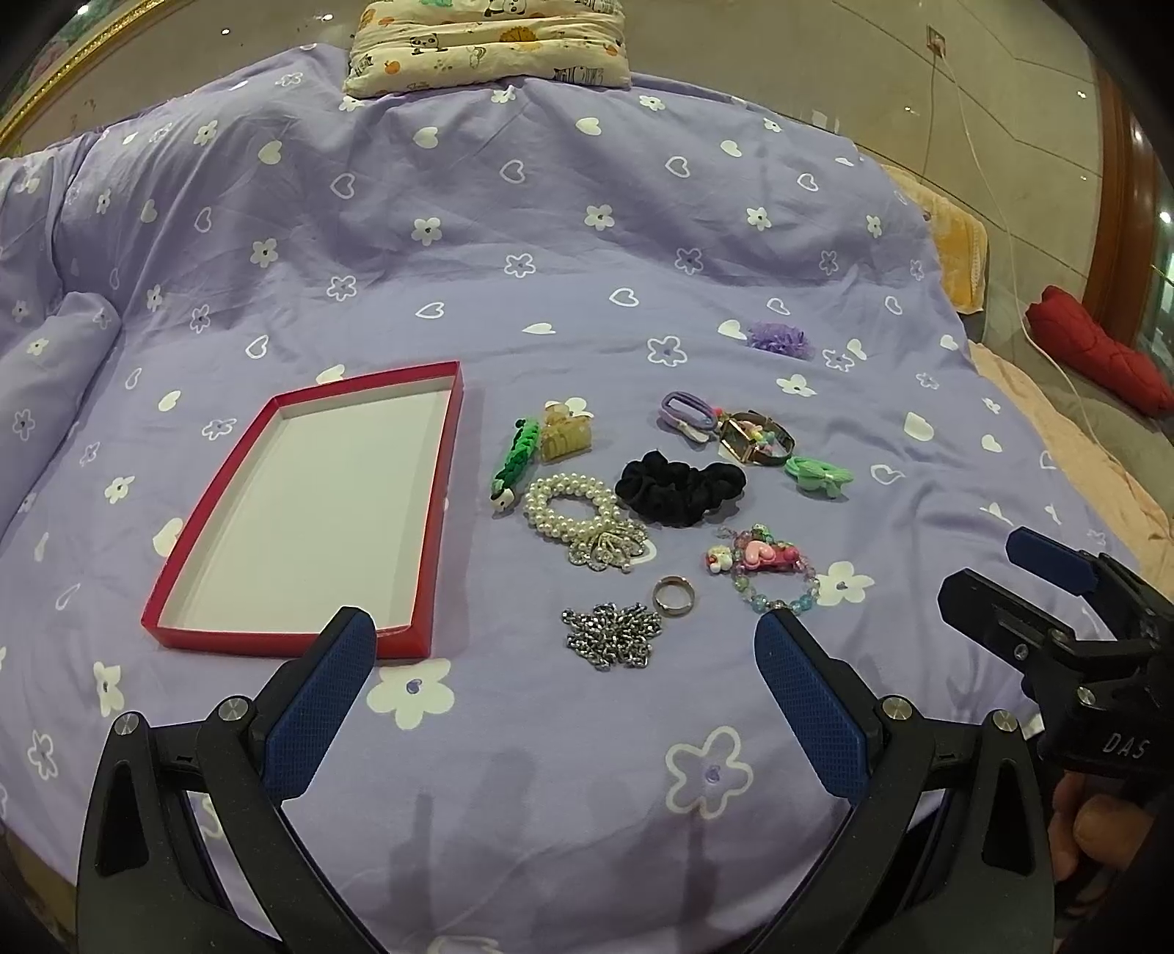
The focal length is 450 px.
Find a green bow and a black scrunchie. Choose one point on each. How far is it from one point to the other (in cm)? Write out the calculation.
Green bow: at (819, 474), depth ≈ 29.7 cm
Black scrunchie: at (679, 484), depth ≈ 30.8 cm
Difference across the image ≈ 10.8 cm
Depth difference = 30.8 − 29.7 = 1.1 cm
Straight-line distance = √(difference across the image² + depth difference²) = √(10.8² + 1.1²) = 10.9 cm
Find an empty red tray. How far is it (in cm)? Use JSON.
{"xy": [219, 500], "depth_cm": 30.1}
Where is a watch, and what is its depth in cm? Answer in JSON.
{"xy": [756, 436], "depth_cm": 36.3}
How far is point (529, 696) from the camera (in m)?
0.19
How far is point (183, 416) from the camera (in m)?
0.39
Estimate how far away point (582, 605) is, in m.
0.24
